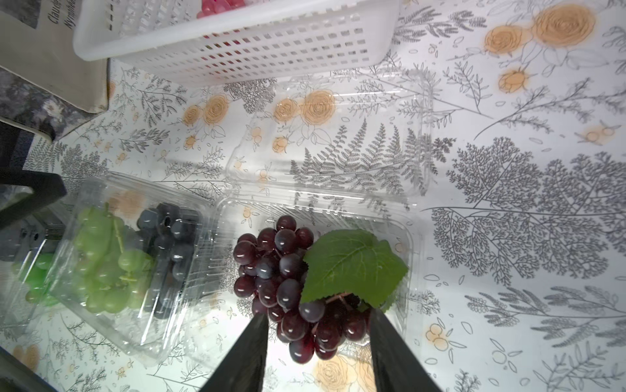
<question>wrist camera vertical offset from the gripper axis to the white basket @ (270, 43)
A: 11.5 centimeters up
B: 11.5 centimeters down</question>
<answer>A</answer>
<question>Along the gripper's forward direction, how far do the fingertips have left to the containers @ (338, 205)?
A: 6.0 centimeters
B: 12.5 centimeters</question>
<answer>B</answer>
<question>How much reach is still needed along the approach axis to get level with the white basket @ (270, 43)?
A: 26.0 centimeters
B: 16.5 centimeters
C: 64.2 centimeters
D: 40.9 centimeters</question>
<answer>B</answer>
<question>Is the dark purple grapes @ (281, 270) left or right of the gripper, and by how much?
A: 2.6 centimeters left
B: 2.6 centimeters right</question>
<answer>A</answer>
<question>Horizontally speaking, is the white basket @ (270, 43) right of the tool tip?
A: No
B: Yes</question>
<answer>A</answer>
<question>What distance along the pointing axis separates the jaws from the dark purple grapes @ (281, 270)?
A: 5.6 centimeters
B: 2.7 centimeters
C: 1.3 centimeters
D: 11.9 centimeters</question>
<answer>A</answer>
